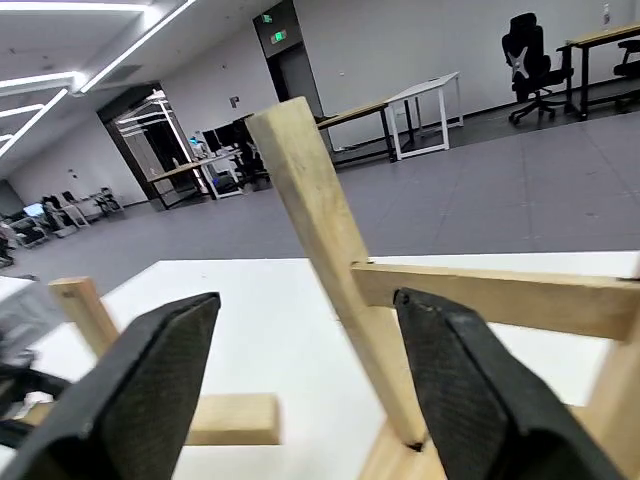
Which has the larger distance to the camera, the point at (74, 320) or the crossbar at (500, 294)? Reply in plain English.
Probably the point at (74, 320).
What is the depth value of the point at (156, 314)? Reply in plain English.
I'd estimate 7.2 cm.
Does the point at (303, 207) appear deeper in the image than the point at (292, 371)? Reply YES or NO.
NO
